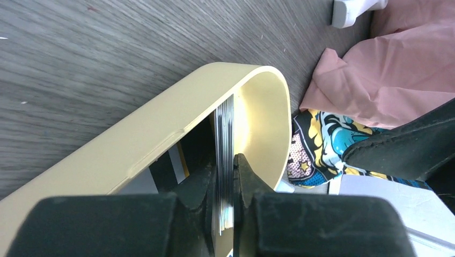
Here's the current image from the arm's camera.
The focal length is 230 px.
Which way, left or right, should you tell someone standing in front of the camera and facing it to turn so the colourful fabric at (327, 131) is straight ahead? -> Left.
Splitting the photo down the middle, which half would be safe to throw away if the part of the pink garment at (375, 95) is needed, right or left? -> Left.
